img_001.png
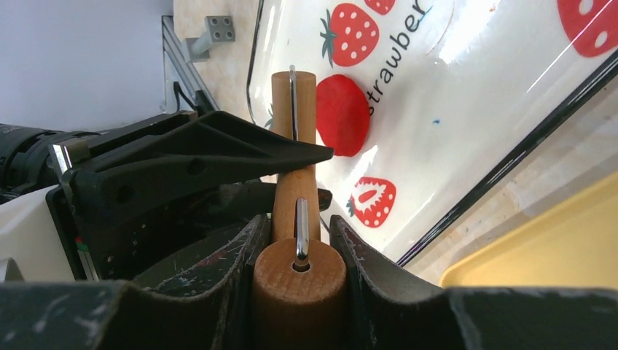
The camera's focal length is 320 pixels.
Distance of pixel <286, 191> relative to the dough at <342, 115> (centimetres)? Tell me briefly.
Straight line: 11.8 centimeters.
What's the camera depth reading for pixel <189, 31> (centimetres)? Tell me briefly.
53.7 centimeters or so.
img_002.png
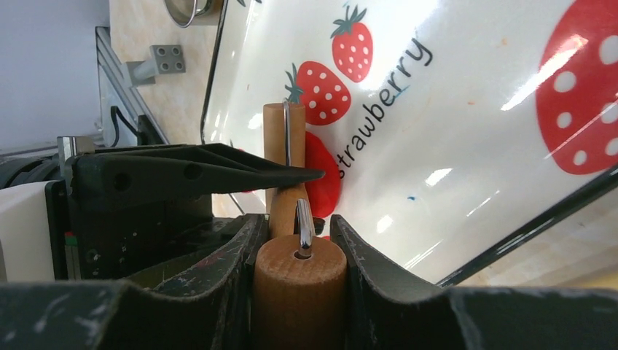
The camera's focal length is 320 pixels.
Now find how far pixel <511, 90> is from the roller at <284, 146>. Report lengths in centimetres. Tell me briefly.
Around 12.3 centimeters, point to point.
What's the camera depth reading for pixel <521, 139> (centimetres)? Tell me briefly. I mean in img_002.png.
Maybe 14.6 centimeters.
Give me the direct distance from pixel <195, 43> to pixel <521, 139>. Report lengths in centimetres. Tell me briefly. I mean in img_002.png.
About 32.1 centimeters apart.
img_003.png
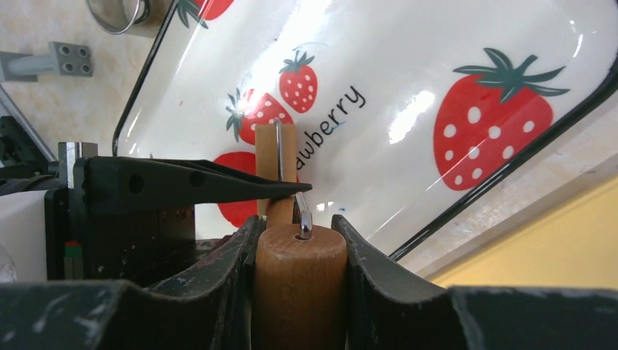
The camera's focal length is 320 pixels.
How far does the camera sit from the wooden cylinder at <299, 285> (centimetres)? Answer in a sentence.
The depth is 9.2 centimeters.
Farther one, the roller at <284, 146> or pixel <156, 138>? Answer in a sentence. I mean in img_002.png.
Pixel <156, 138> is farther.
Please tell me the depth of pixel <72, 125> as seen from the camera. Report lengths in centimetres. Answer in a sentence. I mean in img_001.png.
I'd estimate 71.7 centimeters.
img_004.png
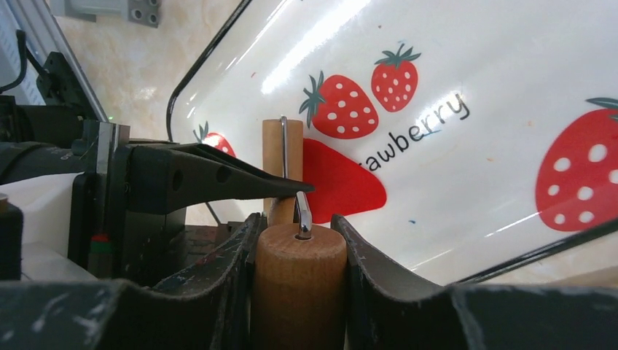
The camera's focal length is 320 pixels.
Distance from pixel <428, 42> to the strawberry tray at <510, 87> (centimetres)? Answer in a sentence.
It's about 5.7 centimeters.
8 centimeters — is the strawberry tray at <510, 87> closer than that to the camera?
no
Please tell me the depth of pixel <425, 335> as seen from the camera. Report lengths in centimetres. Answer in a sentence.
I'd estimate 4.6 centimeters.
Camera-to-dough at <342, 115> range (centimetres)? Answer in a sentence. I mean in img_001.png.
It's about 25.4 centimeters away.
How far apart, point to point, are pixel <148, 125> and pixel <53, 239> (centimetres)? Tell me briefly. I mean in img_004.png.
About 29.0 centimeters, straight-line.
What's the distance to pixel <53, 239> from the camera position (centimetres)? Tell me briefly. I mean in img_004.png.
Looks like 9.1 centimeters.
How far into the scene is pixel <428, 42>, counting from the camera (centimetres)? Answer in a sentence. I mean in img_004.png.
The depth is 20.3 centimeters.
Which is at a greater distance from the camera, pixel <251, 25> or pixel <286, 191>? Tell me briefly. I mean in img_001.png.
Pixel <251, 25>, by depth.
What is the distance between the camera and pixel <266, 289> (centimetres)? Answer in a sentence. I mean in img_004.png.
The camera is 9.5 centimeters from pixel <266, 289>.
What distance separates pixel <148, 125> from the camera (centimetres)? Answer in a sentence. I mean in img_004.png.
It's about 35.0 centimeters away.
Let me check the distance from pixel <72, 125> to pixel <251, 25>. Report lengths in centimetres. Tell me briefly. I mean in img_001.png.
Roughly 59.4 centimeters in a straight line.
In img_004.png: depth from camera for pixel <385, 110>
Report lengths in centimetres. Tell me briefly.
Depth: 22.4 centimeters.
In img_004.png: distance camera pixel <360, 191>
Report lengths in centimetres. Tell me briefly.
Roughly 24.4 centimeters.
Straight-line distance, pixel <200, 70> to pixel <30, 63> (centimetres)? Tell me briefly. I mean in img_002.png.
43.0 centimeters or so.
